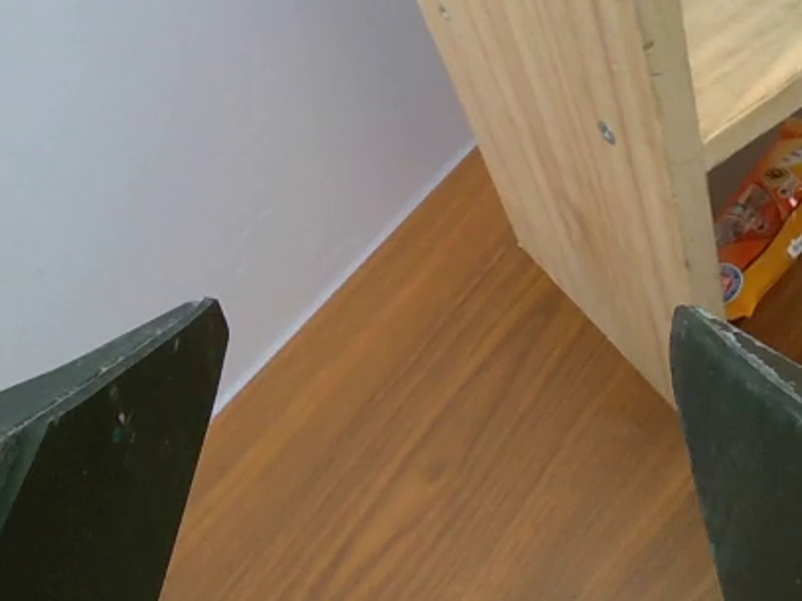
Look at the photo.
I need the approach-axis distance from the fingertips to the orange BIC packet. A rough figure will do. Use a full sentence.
For the fingertips to be even with the orange BIC packet, the arm must advance 8 inches.
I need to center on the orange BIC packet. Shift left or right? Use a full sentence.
From the hand's current position, the orange BIC packet is to the right.
